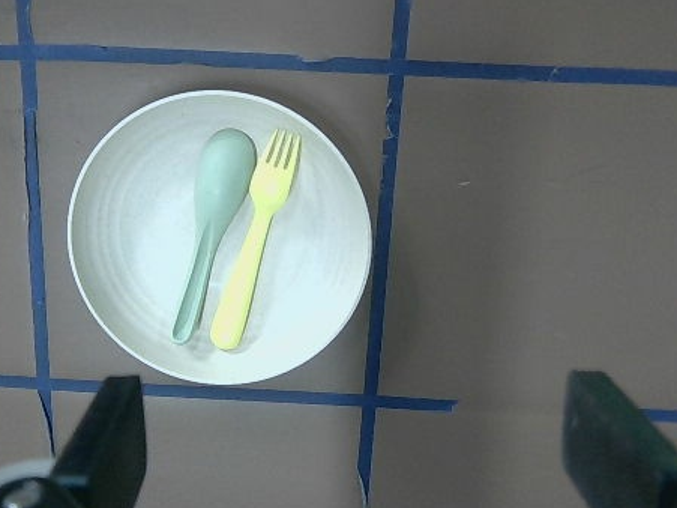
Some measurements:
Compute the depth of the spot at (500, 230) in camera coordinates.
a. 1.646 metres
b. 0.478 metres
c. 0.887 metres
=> b.
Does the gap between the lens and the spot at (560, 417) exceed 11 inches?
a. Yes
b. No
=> a.
